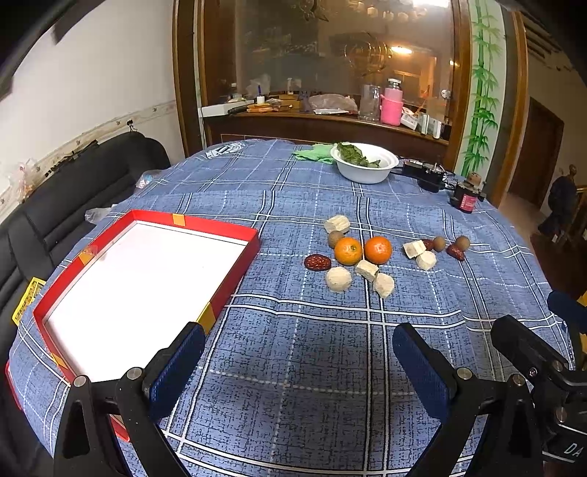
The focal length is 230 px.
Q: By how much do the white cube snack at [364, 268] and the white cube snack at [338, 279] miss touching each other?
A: About 17 mm.
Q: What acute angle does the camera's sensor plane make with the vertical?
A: About 38 deg.
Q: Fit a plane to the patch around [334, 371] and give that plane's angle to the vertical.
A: About 90 deg.
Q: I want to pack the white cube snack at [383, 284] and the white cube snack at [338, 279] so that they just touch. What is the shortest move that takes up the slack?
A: About 27 mm.
